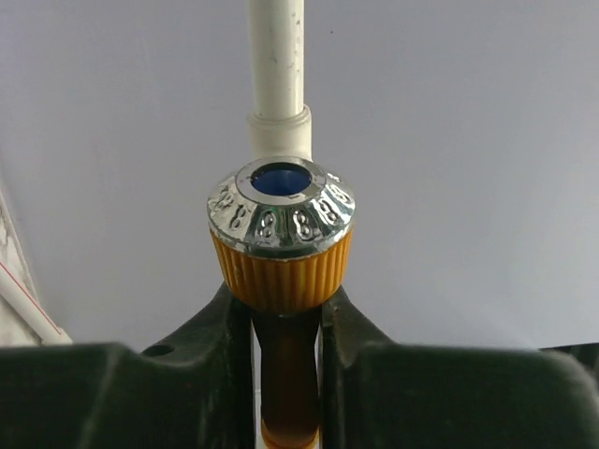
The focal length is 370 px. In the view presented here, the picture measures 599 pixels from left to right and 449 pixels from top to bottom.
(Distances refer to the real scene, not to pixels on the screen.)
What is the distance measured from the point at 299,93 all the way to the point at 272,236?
0.108 metres

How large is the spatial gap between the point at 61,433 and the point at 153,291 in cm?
62.4

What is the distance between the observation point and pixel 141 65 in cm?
50.1

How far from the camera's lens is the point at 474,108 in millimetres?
567

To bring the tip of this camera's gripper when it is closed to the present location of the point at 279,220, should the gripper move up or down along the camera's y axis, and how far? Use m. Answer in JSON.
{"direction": "up", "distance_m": 0.021}

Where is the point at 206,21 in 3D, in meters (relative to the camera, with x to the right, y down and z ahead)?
(-0.130, -0.279, 0.492)

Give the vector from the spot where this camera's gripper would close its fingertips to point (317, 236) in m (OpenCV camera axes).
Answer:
(0.010, -0.017, -0.058)

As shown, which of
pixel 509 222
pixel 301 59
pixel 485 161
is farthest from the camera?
pixel 509 222

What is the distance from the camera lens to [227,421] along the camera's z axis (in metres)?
0.090

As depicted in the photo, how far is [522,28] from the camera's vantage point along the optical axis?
0.532 meters

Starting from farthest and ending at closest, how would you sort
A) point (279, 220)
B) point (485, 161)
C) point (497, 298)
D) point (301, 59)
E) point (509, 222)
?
point (497, 298) → point (509, 222) → point (485, 161) → point (301, 59) → point (279, 220)

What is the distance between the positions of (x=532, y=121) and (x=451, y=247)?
240mm

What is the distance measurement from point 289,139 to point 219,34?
1.318 feet

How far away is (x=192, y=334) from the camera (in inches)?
3.17

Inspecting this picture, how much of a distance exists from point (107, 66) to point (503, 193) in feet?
2.107

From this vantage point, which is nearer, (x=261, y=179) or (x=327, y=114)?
(x=261, y=179)

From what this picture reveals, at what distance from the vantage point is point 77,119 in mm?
512

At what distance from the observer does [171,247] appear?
59.0cm

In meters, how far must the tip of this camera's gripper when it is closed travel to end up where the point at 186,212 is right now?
0.462

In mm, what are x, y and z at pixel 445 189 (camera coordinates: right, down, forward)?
(239, -63, 610)

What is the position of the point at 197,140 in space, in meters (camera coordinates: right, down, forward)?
(-0.156, -0.128, 0.541)

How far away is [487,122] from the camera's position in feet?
1.892

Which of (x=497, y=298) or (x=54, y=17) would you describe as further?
(x=497, y=298)

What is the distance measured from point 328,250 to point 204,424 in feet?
0.153

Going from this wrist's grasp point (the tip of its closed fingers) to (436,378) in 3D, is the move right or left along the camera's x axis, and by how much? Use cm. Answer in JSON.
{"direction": "right", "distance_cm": 1.7}

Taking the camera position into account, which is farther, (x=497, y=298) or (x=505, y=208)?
(x=497, y=298)

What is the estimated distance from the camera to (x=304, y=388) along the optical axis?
12.0 cm
